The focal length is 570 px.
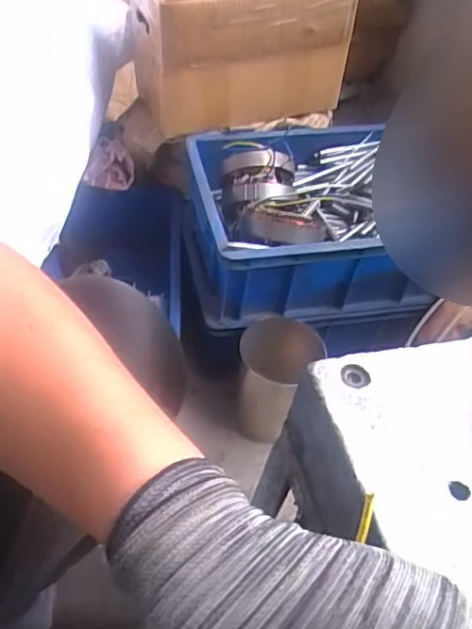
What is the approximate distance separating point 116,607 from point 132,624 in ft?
0.09

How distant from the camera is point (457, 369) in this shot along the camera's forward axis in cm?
45.3

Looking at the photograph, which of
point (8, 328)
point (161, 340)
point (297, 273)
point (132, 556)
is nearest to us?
point (132, 556)

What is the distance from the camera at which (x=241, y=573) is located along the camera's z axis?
0.18 meters

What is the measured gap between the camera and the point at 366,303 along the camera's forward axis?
0.93 meters

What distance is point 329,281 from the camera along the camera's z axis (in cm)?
85.6

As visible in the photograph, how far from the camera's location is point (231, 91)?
3.053ft

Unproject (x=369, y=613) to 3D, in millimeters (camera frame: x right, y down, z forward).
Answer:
(38, 86, 168)

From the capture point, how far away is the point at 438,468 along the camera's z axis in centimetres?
39.8

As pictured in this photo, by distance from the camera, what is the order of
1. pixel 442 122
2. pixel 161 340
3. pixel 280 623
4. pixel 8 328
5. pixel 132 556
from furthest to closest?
pixel 442 122 → pixel 161 340 → pixel 8 328 → pixel 132 556 → pixel 280 623

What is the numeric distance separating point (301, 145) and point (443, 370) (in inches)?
25.54

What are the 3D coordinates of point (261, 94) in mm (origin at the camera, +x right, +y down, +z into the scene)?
(38, -363, 955)

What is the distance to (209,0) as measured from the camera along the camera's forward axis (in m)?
0.81

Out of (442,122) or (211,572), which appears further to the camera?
(442,122)

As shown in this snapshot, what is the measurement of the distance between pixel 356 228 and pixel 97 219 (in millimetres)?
444

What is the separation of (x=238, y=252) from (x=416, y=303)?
35.9cm

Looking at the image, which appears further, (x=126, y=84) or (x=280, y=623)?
(x=126, y=84)

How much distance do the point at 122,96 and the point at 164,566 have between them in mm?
1258

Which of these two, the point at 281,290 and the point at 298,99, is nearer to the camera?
the point at 281,290

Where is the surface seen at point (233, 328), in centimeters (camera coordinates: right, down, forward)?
(-0.6, 2.2, 86.6)

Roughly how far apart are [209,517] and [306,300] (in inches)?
27.33

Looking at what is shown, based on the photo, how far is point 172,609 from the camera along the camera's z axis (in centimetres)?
18.2

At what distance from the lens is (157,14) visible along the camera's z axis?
79.1 centimetres
